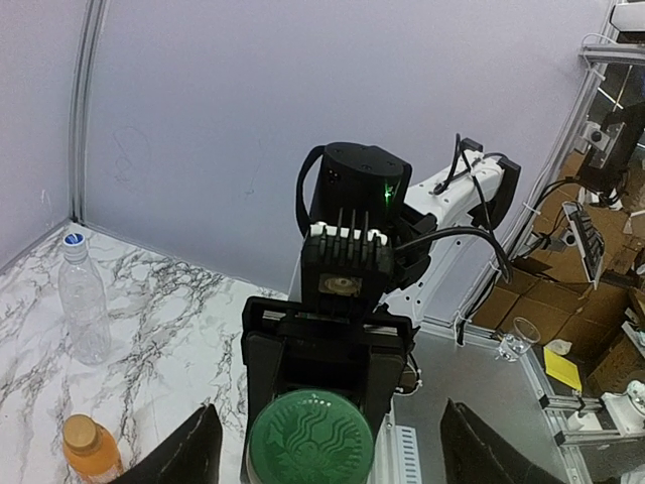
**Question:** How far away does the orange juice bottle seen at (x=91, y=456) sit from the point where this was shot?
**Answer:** In camera coordinates, the orange juice bottle seen at (x=91, y=456) has a depth of 24.0 centimeters.

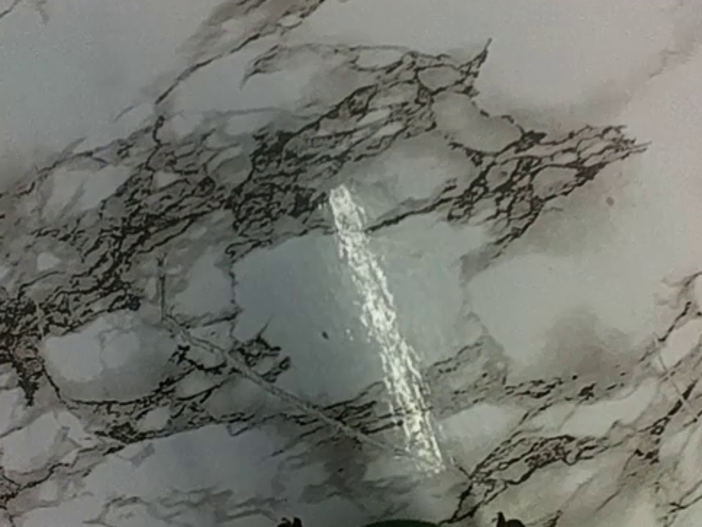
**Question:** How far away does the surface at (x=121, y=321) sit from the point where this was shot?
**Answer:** In camera coordinates, the surface at (x=121, y=321) has a depth of 11.7 centimeters.

